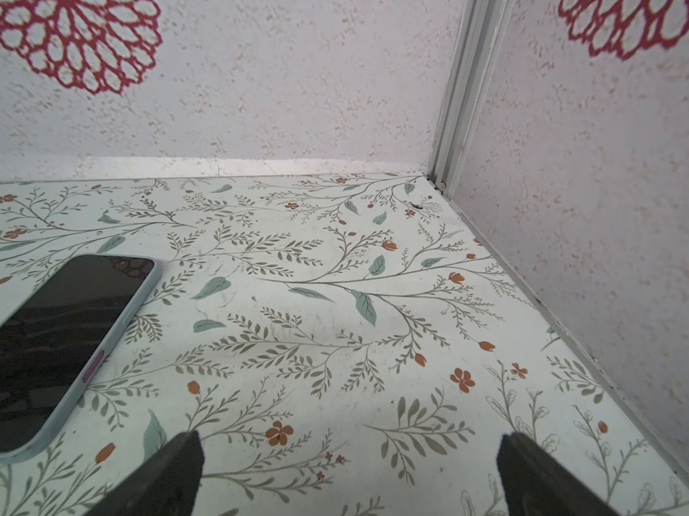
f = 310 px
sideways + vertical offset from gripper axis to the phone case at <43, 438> 16.5 centimetres to the left, then 6.2 centimetres down.
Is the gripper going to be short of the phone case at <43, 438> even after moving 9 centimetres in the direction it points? No.
